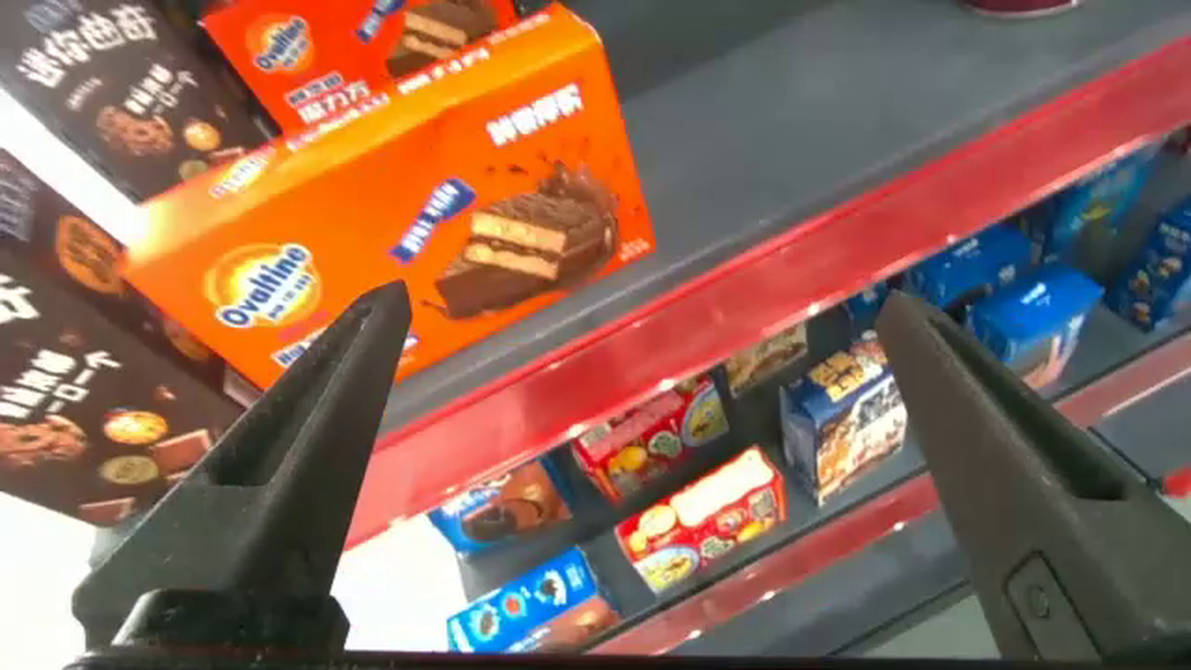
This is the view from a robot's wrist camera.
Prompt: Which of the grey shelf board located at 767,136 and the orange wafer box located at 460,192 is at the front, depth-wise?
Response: the orange wafer box

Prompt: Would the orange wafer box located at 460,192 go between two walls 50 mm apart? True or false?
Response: false

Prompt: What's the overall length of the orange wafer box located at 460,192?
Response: around 165 mm

